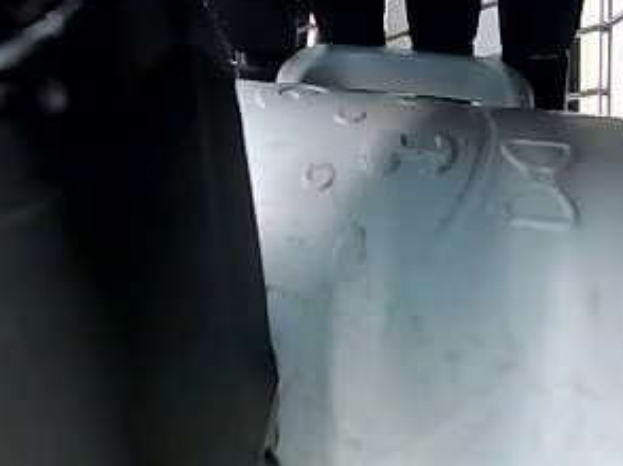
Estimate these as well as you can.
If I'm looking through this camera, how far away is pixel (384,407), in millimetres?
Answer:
Depth: 80mm.
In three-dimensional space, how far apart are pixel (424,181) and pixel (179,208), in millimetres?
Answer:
My estimate is 39mm.
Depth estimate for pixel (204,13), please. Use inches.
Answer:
It's about 2.3in away.
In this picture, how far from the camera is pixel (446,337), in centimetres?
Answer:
Depth: 7.8cm.
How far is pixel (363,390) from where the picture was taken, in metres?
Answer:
Maybe 0.081m.
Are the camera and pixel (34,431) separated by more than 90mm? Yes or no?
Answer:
No.
